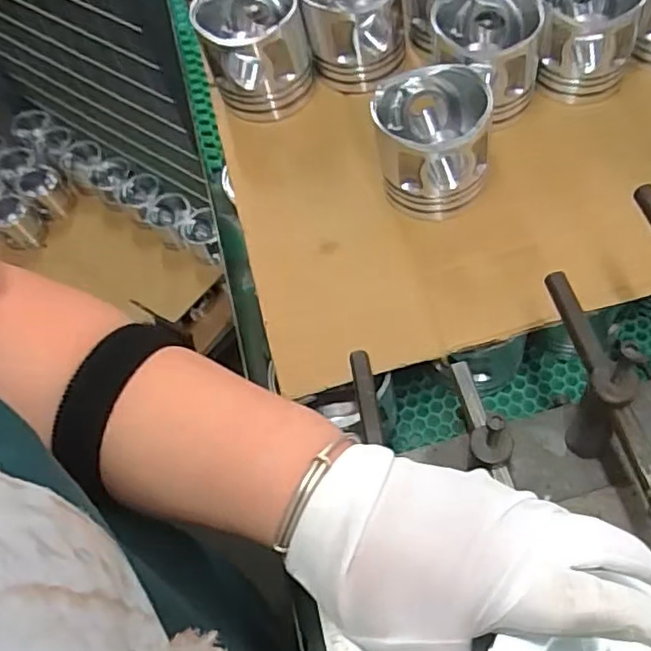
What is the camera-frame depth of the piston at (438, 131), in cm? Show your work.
Edge pixels: (431, 66), (431, 216)
Actual span parallel to the image plane ~ 11.1 cm
Apparent span = 216 - 66 = 150 px
Focal length ~ 610 px
Depth = focal length * actual span / apparent span = 610 * 11.1 / 150 = 45.1 cm
